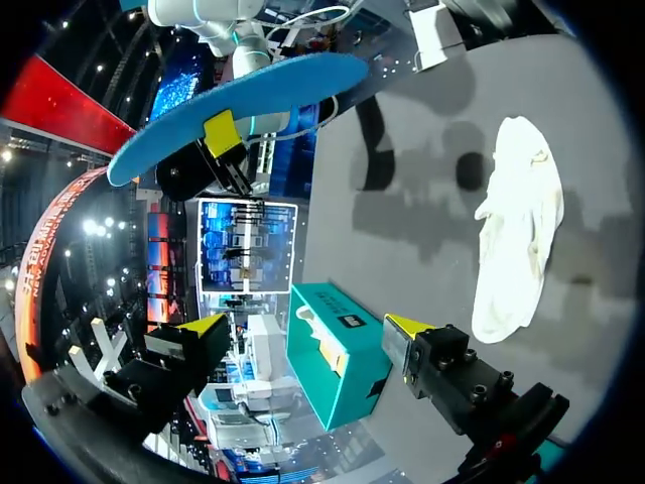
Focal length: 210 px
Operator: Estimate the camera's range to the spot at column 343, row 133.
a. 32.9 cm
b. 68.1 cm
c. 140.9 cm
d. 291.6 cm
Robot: b
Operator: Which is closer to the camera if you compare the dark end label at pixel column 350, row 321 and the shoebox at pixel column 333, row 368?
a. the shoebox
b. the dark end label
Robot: b
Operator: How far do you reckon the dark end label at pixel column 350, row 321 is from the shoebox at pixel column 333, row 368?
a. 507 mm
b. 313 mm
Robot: b
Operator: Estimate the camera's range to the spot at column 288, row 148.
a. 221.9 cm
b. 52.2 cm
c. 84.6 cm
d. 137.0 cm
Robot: a
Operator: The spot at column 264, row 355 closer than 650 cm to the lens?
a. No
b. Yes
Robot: b
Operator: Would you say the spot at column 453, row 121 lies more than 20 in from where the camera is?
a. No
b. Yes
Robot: a
